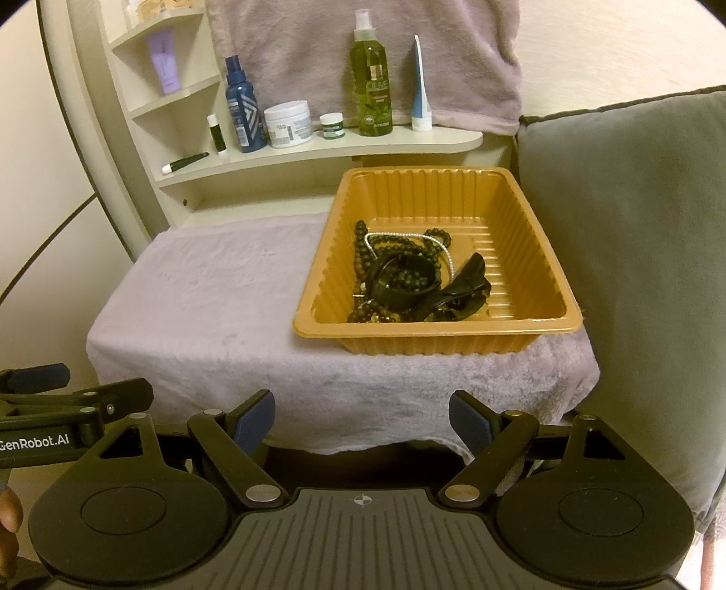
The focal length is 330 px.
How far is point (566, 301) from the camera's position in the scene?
22.7 centimetres

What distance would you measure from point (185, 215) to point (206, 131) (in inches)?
6.04

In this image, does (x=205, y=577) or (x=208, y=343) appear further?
(x=208, y=343)

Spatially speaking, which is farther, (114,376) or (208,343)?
(114,376)

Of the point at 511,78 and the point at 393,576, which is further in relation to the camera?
the point at 511,78

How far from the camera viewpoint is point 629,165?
0.723ft

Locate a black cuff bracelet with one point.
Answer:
(404, 284)

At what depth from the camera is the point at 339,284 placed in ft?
1.011

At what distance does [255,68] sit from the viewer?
384 millimetres

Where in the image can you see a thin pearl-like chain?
[447,254]

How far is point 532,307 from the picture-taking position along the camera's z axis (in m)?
0.280

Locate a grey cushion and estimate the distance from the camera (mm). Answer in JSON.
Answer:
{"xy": [635, 254], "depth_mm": 226}

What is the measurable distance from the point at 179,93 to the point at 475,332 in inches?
17.96

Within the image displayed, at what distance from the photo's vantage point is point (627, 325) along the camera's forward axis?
0.804ft

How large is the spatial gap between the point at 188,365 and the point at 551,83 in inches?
24.31

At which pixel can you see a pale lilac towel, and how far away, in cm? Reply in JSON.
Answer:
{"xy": [204, 309], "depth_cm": 35.9}

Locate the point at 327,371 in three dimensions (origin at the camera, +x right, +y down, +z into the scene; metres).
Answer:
(-0.031, 0.054, 0.297)

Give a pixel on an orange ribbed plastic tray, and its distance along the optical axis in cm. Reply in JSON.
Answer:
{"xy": [558, 318], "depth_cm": 21.9}

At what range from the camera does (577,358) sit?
0.875 feet

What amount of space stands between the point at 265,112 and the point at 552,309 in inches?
16.50

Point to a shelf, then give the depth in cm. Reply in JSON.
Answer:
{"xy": [318, 148], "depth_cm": 40.8}

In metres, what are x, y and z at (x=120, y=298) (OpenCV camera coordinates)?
(-0.342, -0.016, 0.400)

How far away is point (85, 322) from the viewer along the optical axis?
52.0cm
